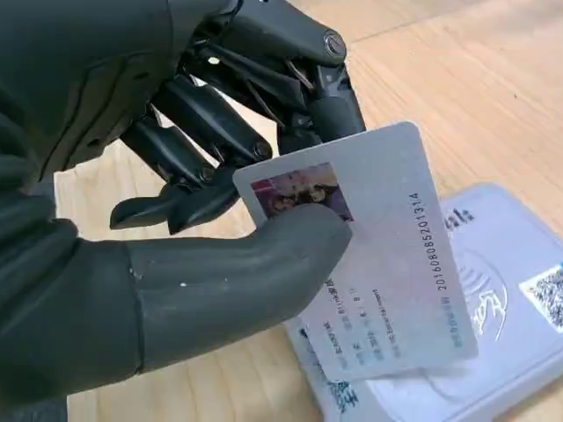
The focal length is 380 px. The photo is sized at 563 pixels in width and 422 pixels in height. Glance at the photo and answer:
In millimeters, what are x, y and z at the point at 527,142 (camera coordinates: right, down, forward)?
(152, -42, 218)

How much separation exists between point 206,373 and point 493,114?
0.761 feet

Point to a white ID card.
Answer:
[383,265]

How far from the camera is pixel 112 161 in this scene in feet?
0.924

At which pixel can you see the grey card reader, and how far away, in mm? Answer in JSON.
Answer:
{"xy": [523, 300], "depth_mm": 135}

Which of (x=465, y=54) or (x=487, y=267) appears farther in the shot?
(x=465, y=54)

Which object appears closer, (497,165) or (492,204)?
(492,204)

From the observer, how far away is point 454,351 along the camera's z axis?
0.123 meters

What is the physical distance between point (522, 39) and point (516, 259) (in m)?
0.237

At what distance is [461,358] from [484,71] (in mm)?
230

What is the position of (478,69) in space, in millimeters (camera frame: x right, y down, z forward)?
(148, -107, 271)

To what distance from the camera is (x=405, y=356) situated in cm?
12.8

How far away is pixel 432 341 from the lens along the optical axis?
12.3cm

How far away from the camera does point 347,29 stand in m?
0.328

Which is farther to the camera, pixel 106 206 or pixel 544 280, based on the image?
pixel 106 206

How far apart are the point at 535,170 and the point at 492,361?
0.432 ft

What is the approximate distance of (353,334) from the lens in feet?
0.425

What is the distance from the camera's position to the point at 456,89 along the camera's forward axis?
0.259 metres

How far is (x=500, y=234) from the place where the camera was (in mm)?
152
